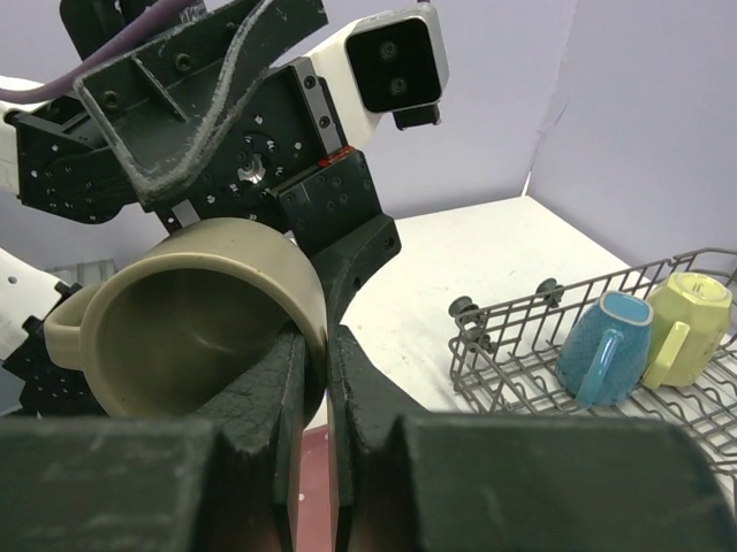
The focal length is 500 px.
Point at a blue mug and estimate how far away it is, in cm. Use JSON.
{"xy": [605, 347], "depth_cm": 48.8}
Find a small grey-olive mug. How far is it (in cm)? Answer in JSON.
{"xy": [165, 330], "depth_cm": 15.3}
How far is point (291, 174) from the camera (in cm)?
24.8
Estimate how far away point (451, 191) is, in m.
0.90
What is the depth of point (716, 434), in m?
0.52
